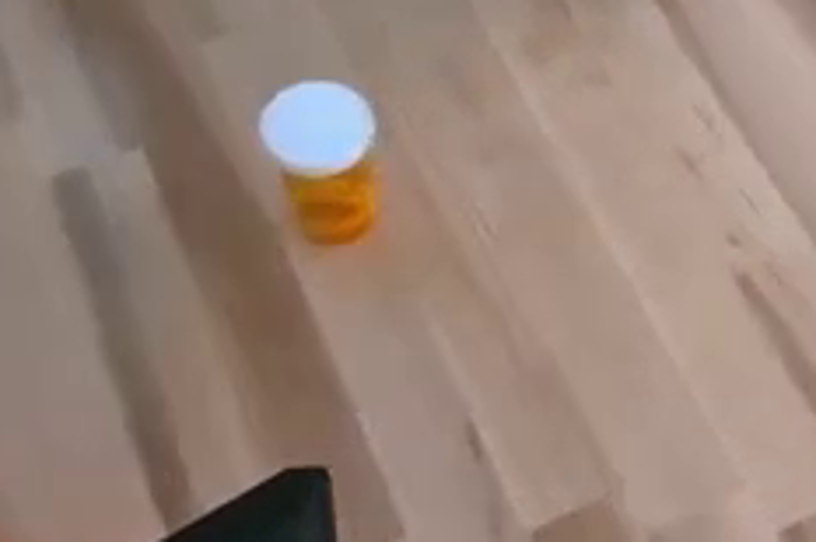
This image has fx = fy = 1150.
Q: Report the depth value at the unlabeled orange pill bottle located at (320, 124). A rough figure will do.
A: ~18 inches
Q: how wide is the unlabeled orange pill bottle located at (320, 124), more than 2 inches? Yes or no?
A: No
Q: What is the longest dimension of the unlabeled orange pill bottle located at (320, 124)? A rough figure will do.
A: ~3 inches
